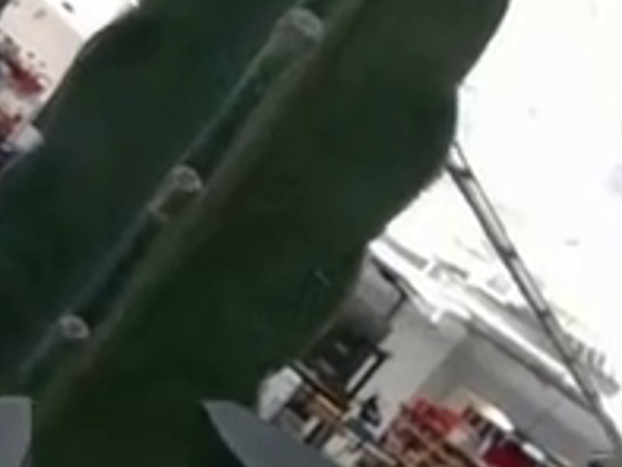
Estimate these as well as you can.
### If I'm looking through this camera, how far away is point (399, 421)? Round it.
around 4.4 meters

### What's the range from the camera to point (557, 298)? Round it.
around 4.5 meters

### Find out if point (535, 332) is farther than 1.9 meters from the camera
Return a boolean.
true

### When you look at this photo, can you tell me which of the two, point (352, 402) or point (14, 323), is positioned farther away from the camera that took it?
point (352, 402)

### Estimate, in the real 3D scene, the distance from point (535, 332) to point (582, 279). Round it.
around 0.3 meters

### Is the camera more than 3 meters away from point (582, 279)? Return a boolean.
true

